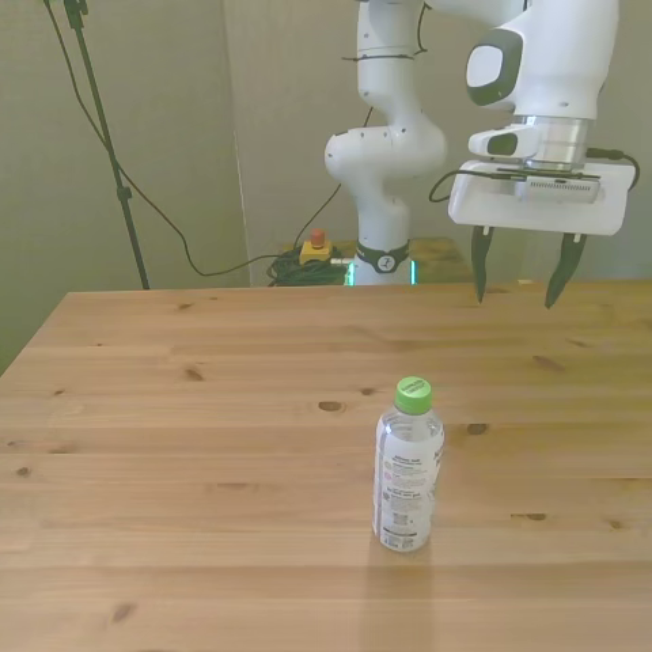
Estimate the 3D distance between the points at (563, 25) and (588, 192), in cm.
18.0
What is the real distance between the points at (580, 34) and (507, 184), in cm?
15.8
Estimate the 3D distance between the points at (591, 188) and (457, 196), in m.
0.150
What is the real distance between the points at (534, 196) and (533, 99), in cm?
10.5
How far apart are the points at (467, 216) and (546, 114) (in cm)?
13.3
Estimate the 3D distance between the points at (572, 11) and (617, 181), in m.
0.187
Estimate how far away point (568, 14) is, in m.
0.529
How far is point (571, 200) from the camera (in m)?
0.613
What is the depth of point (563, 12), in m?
0.532
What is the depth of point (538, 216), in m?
0.624
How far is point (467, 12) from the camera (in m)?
0.760
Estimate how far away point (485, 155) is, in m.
0.593
